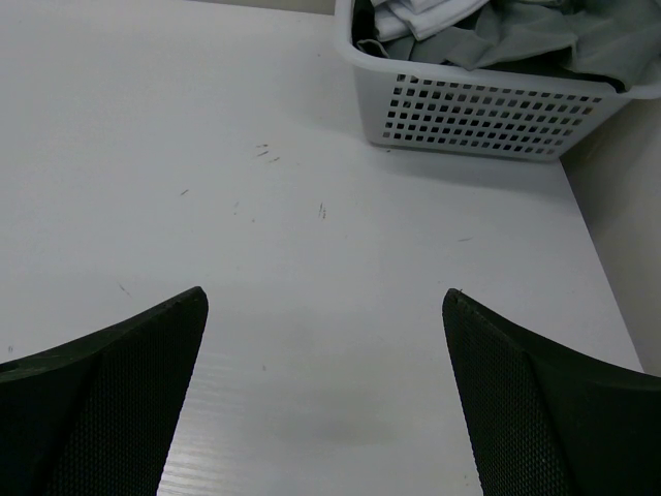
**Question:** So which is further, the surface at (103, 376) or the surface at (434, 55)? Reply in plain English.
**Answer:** The surface at (434, 55) is the farther one.

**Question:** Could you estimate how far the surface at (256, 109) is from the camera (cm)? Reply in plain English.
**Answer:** The camera is 41.4cm from the surface at (256, 109).

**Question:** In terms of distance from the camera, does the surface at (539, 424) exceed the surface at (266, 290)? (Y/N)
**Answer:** N.

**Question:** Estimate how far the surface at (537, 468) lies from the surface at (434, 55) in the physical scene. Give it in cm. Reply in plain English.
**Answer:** About 32.9cm apart.

